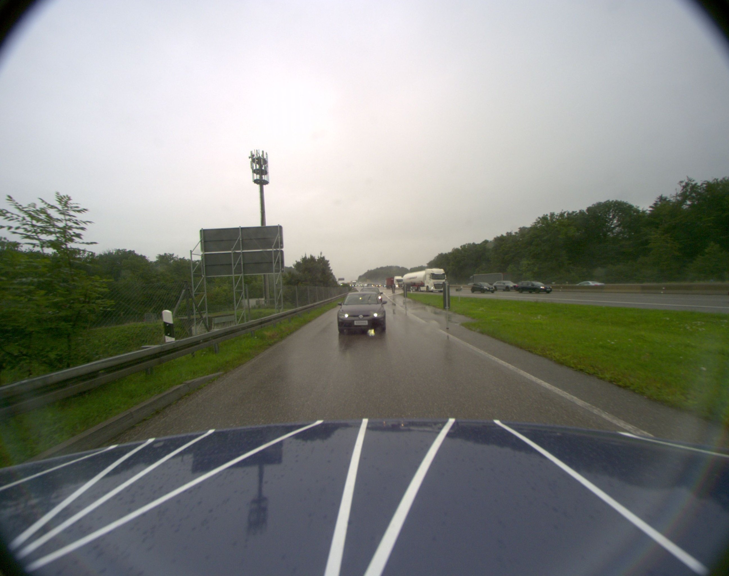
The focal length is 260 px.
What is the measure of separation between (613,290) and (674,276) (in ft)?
185

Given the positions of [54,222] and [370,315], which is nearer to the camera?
[54,222]

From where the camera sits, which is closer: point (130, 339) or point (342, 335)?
point (130, 339)

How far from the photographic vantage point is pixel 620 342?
6335 mm

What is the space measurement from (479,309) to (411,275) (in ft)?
112

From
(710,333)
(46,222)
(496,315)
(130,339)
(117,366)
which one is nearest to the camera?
(46,222)

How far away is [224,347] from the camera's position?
6756 mm

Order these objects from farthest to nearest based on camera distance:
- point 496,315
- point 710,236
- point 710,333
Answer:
point 710,236 → point 496,315 → point 710,333

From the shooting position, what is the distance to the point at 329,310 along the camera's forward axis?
19393 millimetres

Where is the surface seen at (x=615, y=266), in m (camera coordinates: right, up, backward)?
(71.76, 7.04, -73.53)

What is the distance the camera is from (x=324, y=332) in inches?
409

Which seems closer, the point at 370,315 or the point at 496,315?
the point at 370,315

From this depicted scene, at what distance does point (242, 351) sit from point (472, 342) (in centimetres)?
653

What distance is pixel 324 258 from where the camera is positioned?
3915 cm

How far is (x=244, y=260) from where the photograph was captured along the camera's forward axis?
45.5ft

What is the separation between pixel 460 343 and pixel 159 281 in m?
98.2

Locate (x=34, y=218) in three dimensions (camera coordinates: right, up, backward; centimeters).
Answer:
(-392, 86, -303)

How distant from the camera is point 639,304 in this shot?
13.9 meters

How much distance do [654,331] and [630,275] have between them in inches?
3519

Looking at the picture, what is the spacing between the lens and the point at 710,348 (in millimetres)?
5856

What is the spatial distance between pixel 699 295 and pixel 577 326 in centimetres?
2387

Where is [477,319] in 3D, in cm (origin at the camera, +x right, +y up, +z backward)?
(502, -129, -1154)

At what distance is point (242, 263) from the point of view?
13.8m
